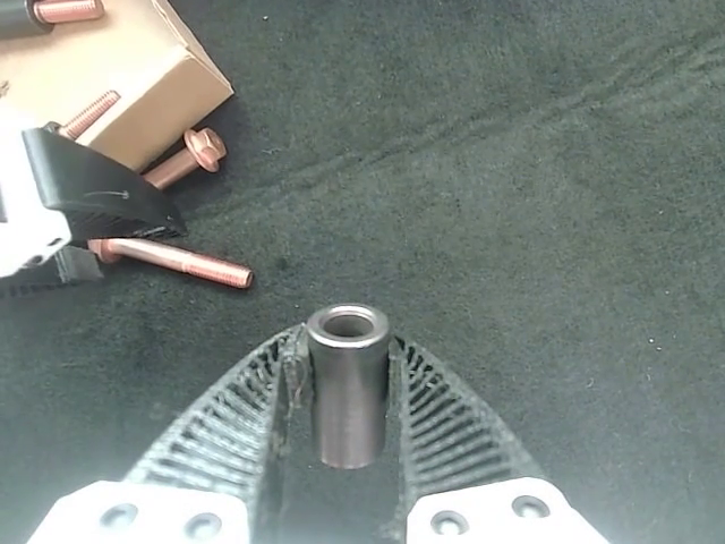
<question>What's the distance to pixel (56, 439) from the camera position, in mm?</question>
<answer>About 254 mm.</answer>
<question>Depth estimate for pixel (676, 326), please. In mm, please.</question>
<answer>About 201 mm.</answer>
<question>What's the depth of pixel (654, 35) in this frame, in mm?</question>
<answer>About 209 mm.</answer>
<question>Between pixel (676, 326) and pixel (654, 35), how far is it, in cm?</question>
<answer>About 11.7 cm.</answer>
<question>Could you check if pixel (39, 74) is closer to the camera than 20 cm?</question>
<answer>No.</answer>
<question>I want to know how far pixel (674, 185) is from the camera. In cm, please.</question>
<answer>About 20.4 cm.</answer>
